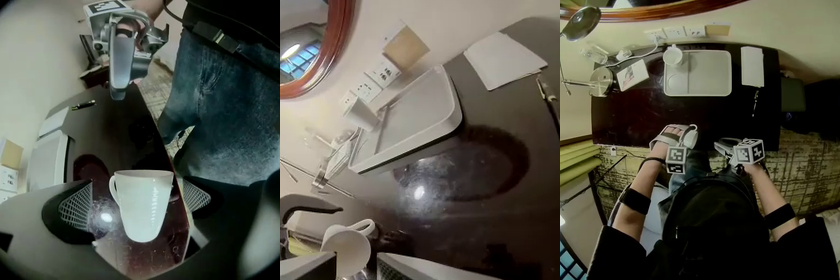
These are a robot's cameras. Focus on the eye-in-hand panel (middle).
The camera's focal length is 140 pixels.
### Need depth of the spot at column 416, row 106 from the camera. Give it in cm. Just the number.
36.0

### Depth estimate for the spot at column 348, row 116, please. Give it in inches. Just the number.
15.0

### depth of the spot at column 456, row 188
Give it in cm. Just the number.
18.8

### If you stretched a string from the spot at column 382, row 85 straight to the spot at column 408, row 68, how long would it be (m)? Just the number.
0.103

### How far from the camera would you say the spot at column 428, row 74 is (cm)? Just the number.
40.2

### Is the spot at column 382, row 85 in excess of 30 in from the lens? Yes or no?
no

